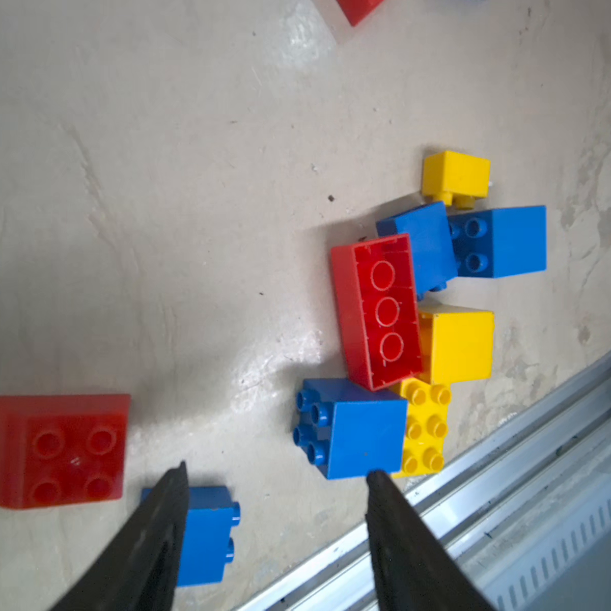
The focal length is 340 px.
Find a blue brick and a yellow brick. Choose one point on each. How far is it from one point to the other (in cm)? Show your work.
Blue brick: pixel (422, 221), depth ≈ 17.1 cm
Yellow brick: pixel (456, 329), depth ≈ 16.3 cm
Offset across the image ≈ 5.1 cm
Depth offset = 17.1 − 16.3 = 0.8 cm
Total distance = √(offset across the image² + depth offset²) = √(5.1² + 0.8²) = 5.2 cm
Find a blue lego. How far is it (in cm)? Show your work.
Location: (348, 434)
Opposite edges: (297, 425), (404, 435)
Apparent size = √((404 − 297)² + (435 − 425)²) = 107 px
True size ≈ 4.9 cm
Depth = focal length × true size ÷ apparent size = 340 × 4.9 ÷ 107 = 15.6 cm
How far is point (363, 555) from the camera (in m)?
0.194
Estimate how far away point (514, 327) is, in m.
0.221
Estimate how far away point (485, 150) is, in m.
0.203
